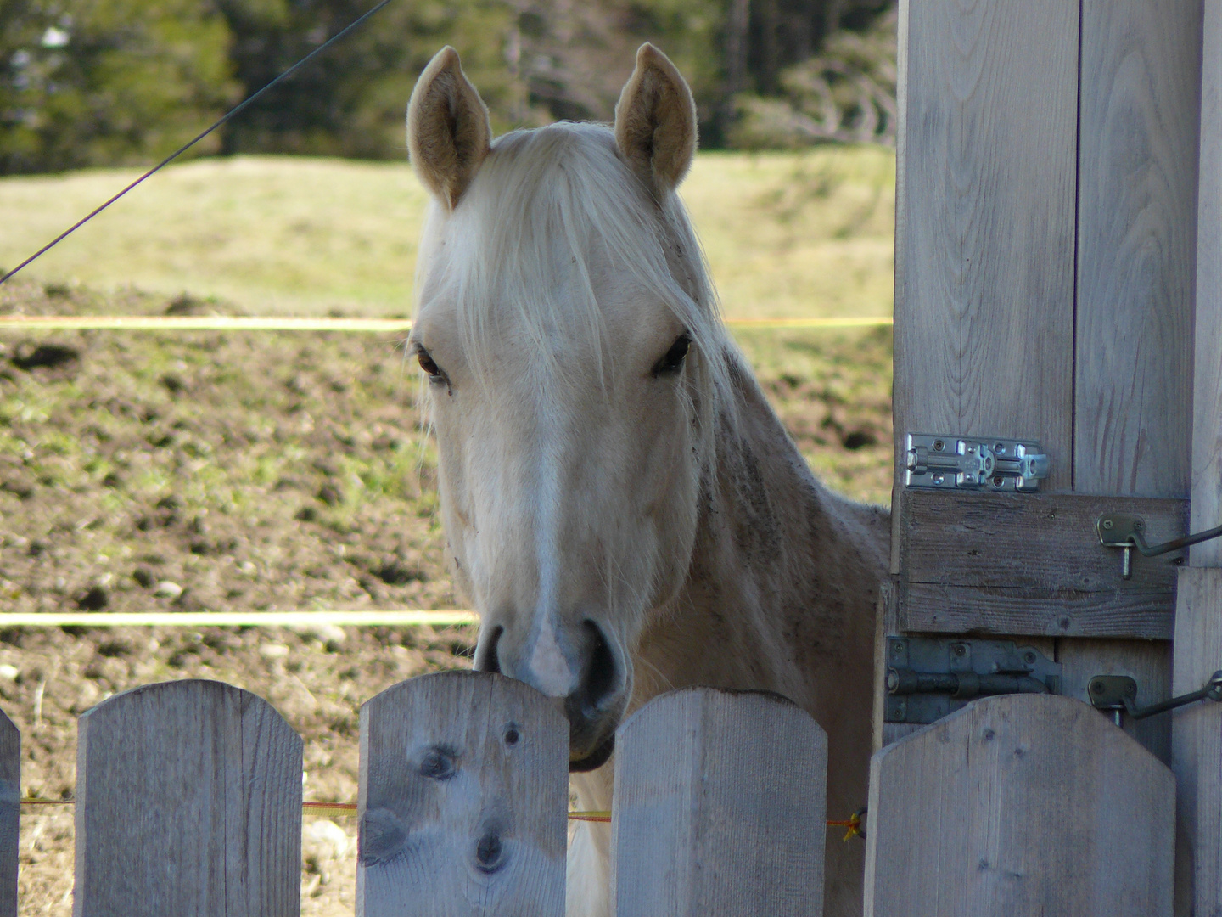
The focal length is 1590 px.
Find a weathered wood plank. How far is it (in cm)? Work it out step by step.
Position in the image: (1032, 566)
Edge pixels: (902, 559), (1176, 571)
Apparent span = sqrt((1176 - 902)**2 + (571 - 559)**2) = 274 px
Actual span ~ 23.9 cm
Depth = focal length * actual span / apparent span = 1590 * 23.9 / 274 = 138.7 cm
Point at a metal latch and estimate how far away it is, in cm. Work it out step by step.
Position in the image: (960, 675)
Edge pixels: (888, 683), (1060, 666)
Apparent span = sqrt((1060 - 888)**2 + (683 - 666)**2) = 173 px
Actual span ~ 15.1 cm
Depth = focal length * actual span / apparent span = 1590 * 15.1 / 173 = 138.8 cm
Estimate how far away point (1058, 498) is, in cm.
138.7
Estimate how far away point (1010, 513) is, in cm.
138.7
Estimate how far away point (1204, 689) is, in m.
1.306
